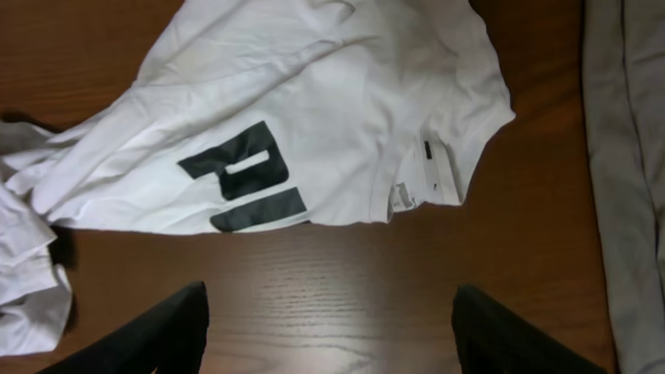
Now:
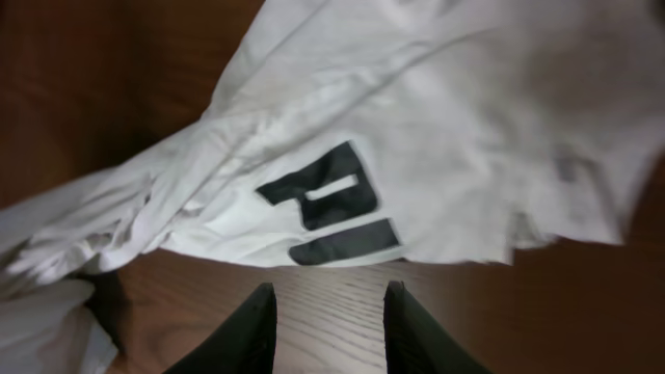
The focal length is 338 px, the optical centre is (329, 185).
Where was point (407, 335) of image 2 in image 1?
on the gripper
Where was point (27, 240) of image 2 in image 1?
out of view
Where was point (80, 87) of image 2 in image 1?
out of view
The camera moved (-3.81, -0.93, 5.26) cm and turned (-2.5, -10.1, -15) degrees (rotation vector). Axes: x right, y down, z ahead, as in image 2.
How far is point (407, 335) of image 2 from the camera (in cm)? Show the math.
Same point in image 1: it moves with the camera, so can't triangulate
Depth by eye: about 6.8 cm
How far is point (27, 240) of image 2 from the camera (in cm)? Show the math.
Same point in image 1: out of view, so can't triangulate
Depth by eye: about 29.3 cm
